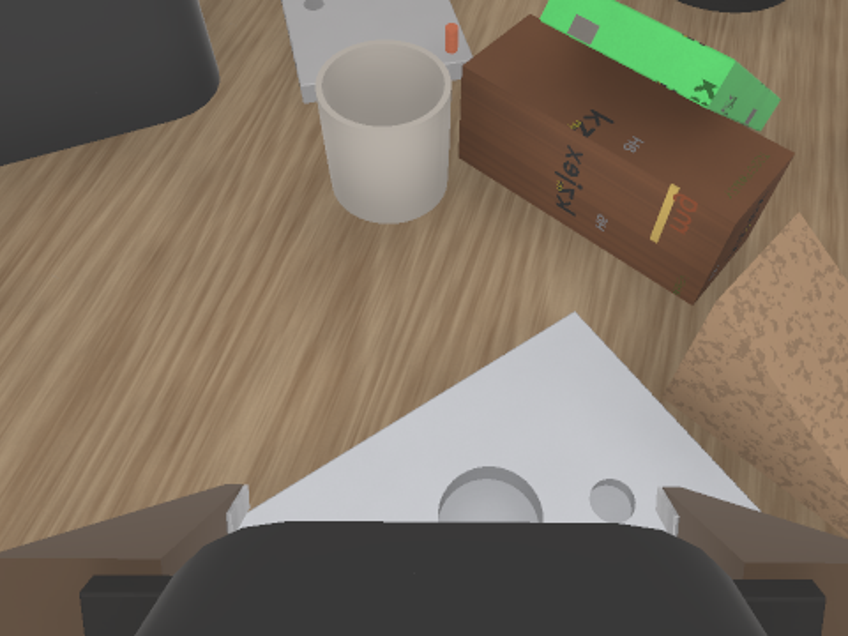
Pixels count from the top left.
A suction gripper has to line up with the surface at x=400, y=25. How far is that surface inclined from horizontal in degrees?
About 0 degrees
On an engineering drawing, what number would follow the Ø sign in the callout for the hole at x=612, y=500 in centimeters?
About 1.3cm
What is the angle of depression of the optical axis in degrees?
About 57 degrees
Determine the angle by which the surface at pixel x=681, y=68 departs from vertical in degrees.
About 39 degrees
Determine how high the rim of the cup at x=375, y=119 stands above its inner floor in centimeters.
About 4.6cm
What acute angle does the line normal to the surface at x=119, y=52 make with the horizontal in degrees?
About 0 degrees
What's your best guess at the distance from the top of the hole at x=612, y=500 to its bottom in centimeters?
About 0.5cm
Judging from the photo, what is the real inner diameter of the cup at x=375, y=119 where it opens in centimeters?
About 4.3cm
